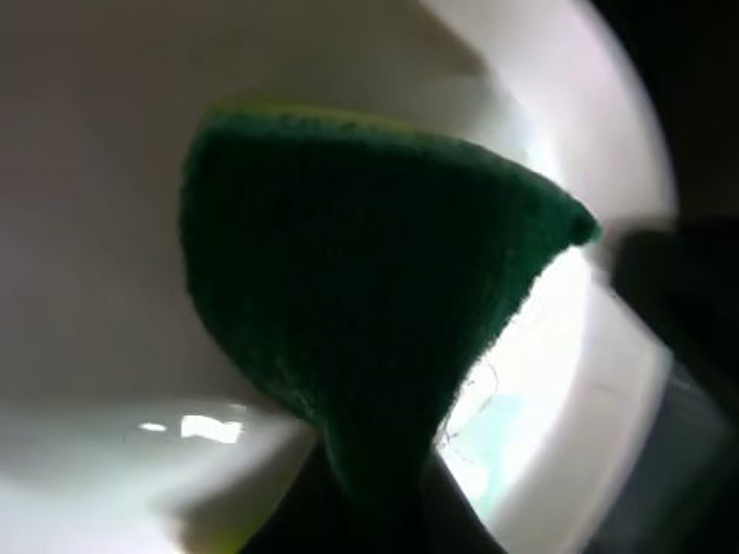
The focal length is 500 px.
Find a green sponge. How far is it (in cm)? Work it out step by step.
Position in the image: (374, 237)
Edges: (187, 163), (473, 361)
Size in pixels = √((473 - 187)² + (361 - 163)²) = 348 px
Actual size ≈ 5.5 cm
Distance = focal length × actual size / size in pixels = 500 × 5.5 / 348 = 7.9 cm
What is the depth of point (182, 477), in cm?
10.0
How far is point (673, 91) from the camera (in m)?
0.123
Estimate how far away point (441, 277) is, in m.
0.075
